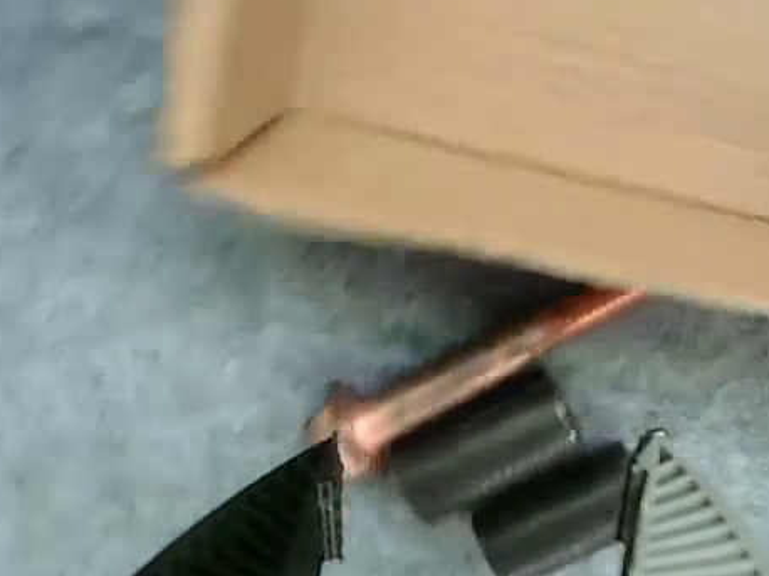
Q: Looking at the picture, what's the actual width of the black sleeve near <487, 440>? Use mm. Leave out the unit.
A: 17
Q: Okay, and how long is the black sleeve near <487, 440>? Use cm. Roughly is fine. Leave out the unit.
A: 4
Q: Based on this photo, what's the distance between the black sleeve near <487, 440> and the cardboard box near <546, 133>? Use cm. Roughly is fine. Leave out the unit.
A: 6
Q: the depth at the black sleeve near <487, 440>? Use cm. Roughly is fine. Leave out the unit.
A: 14
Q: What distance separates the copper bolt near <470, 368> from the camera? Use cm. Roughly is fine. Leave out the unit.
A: 14
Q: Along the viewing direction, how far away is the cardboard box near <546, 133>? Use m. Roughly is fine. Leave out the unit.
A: 0.13
